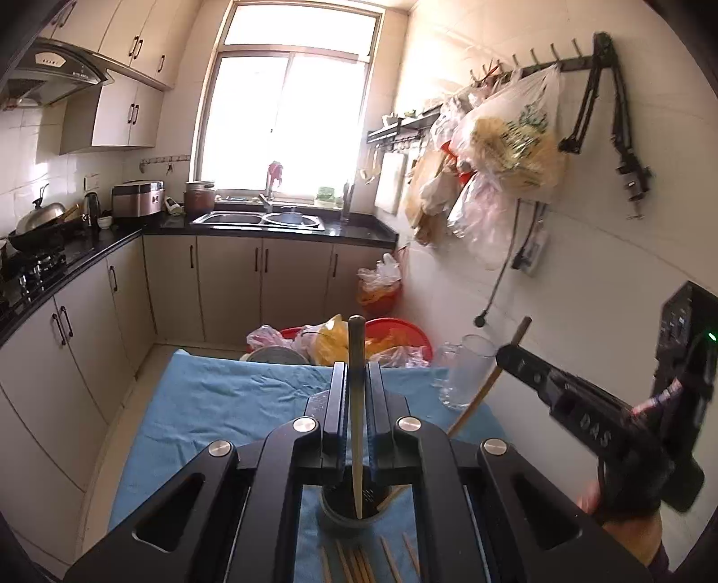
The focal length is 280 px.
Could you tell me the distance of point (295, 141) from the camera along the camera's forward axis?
168.7cm

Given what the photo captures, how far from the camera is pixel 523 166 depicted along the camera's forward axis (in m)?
0.443

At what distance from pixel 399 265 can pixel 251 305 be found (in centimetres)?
84.9

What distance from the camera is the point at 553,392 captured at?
0.106 meters

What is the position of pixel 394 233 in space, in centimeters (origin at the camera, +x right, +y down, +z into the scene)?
(20.8, -36.5, 150.7)

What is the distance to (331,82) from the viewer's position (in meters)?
1.521

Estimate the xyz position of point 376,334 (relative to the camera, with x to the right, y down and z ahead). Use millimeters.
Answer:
(73, 137, 1045)

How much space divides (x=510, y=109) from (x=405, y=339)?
0.823 metres

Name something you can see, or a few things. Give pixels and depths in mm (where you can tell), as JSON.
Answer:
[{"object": "dark round cup", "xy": [334, 522], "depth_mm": 242}, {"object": "blue cloth", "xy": [210, 398], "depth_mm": 442}, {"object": "wooden chopstick", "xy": [358, 404]}, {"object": "red basin", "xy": [391, 324], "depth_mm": 1048}]

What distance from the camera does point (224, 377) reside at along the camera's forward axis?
1.638ft

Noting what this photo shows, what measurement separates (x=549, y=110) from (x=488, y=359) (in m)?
0.563

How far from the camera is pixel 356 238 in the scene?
4.702 feet

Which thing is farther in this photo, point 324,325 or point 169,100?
point 169,100

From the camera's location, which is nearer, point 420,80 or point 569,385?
point 569,385

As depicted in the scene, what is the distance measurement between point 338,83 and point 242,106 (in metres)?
0.701

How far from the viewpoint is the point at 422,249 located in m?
1.179

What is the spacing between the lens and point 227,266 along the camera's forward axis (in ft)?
4.431

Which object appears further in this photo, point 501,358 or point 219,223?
point 219,223
